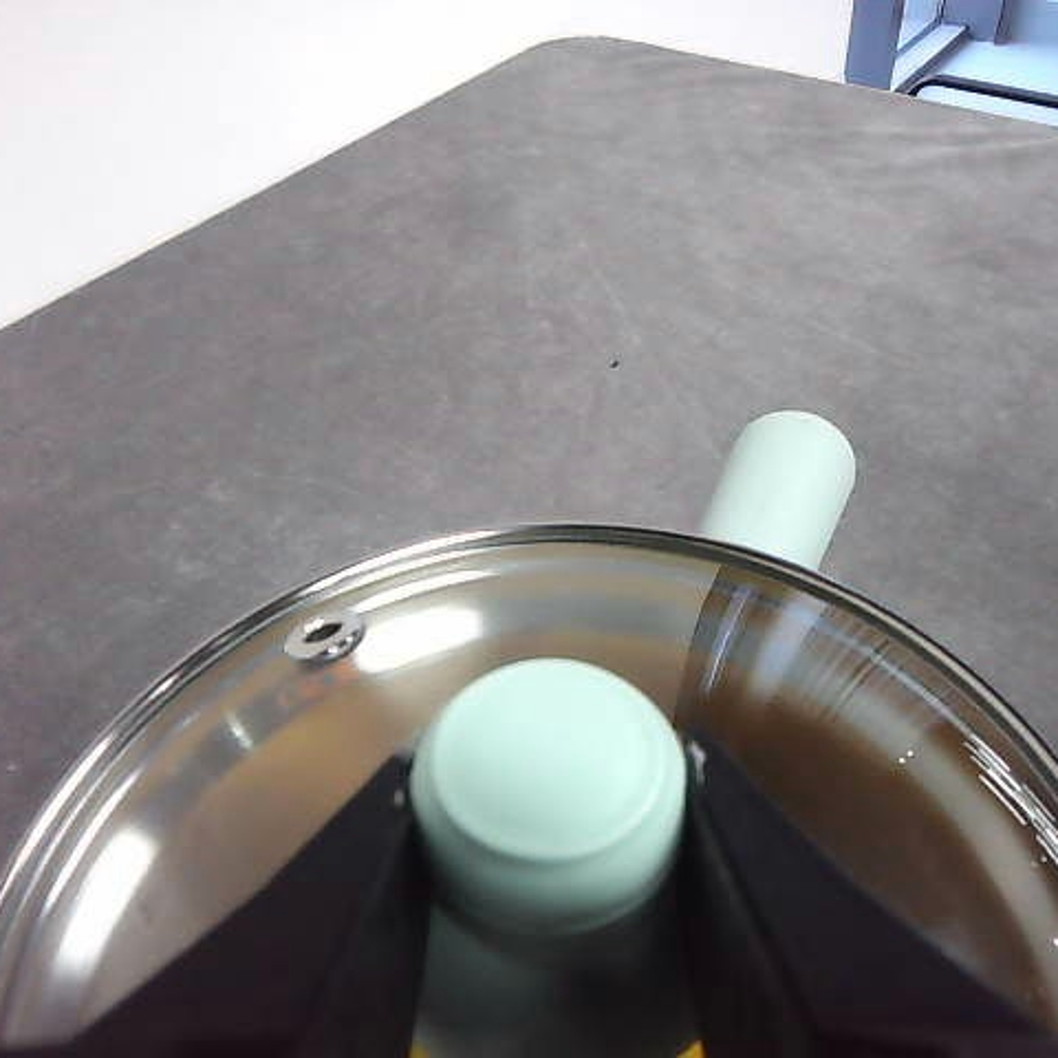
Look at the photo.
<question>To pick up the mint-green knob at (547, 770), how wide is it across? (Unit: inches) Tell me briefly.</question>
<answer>Looks like 1.1 in.</answer>
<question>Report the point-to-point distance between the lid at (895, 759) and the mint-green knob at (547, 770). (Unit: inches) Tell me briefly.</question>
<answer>Somewhere around 3.4 in.</answer>
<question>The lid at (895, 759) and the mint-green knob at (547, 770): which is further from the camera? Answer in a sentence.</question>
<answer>The lid, it's more distant.</answer>
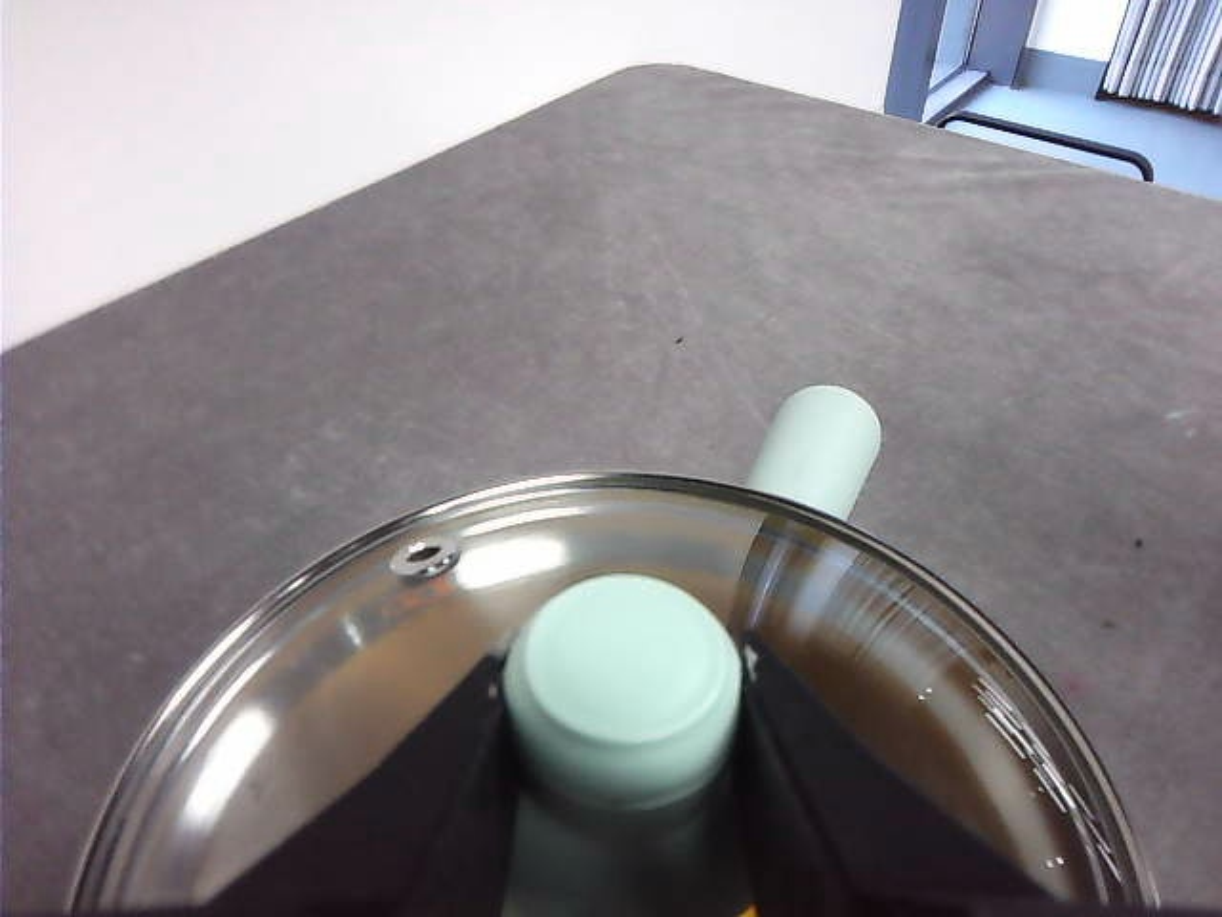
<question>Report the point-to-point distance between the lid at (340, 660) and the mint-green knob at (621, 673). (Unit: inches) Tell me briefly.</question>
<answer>Somewhere around 3.0 in.</answer>
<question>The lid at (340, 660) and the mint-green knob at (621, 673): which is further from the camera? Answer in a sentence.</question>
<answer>The lid, it's more distant.</answer>
